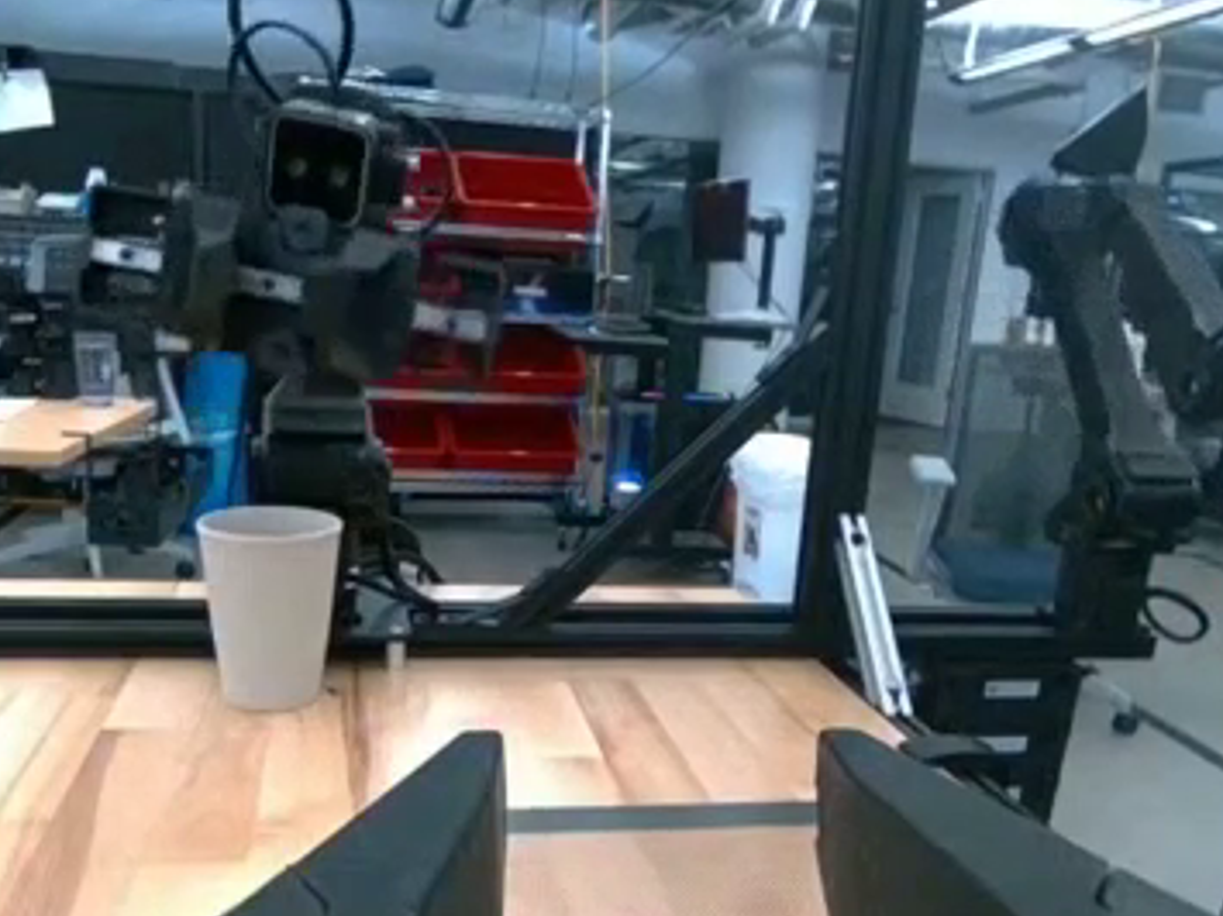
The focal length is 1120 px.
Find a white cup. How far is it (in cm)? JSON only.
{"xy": [270, 549], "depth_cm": 62.3}
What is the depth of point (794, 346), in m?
0.770
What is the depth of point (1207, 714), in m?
3.208
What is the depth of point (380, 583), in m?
0.777
